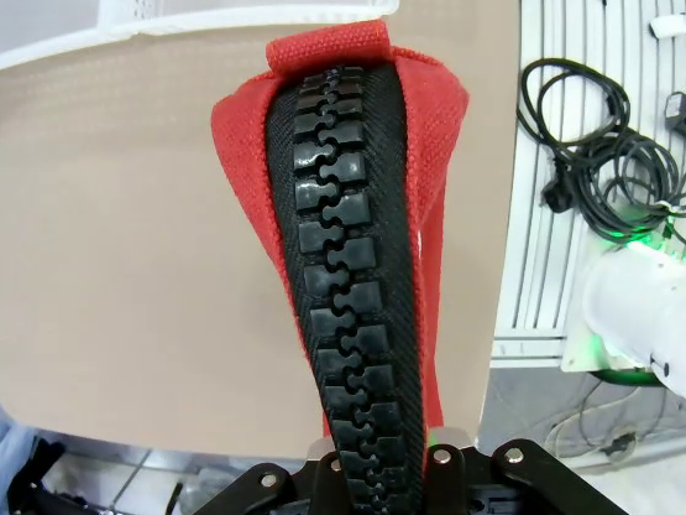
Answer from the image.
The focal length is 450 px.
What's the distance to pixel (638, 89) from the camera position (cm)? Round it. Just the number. 46
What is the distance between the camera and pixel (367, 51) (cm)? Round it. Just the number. 10
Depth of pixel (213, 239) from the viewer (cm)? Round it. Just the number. 39
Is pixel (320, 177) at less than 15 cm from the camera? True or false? true
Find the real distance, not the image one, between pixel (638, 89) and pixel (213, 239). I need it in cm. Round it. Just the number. 54
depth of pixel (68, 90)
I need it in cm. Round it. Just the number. 35
